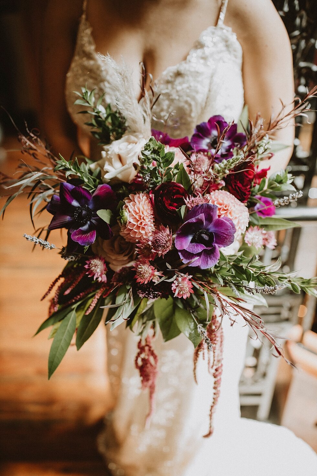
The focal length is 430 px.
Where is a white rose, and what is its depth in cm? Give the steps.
Pixel: (121, 158)
Opposite edges: (103, 179), (142, 135)
Apparent span = sqrt((142 - 103)**2 + (179 - 135)**2) = 59 px
True span ~ 8.3 cm
Depth = focal length * true span / apparent span = 430 * 8.3 / 59 = 60.5 cm
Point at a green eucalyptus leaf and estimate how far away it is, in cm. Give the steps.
Pixel: (61, 342)
Opposite edges: (48, 378), (73, 310)
Apparent span = sqrt((73 - 48)**2 + (378 - 310)**2) = 72 px
True span ~ 10.8 cm
Depth = focal length * true span / apparent span = 430 * 10.8 / 72 = 64.5 cm
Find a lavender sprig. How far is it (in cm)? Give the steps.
Pixel: (39, 242)
Opposite edges: (23, 235), (55, 247)
Apparent span = sqrt((55 - 23)**2 + (247 - 235)**2) = 34 px
True span ~ 4.5 cm
Depth = focal length * true span / apparent span = 430 * 4.5 / 34 = 56.9 cm
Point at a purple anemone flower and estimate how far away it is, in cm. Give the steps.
Pixel: (81, 212)
Opposite edges: (47, 205), (109, 226)
Apparent span = sqrt((109 - 47)**2 + (226 - 205)**2) = 65 px
True span ~ 8.8 cm
Depth = focal length * true span / apparent span = 430 * 8.8 / 65 = 58.2 cm
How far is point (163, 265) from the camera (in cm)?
59.4
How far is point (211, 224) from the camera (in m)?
0.538
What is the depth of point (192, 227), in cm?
53.8
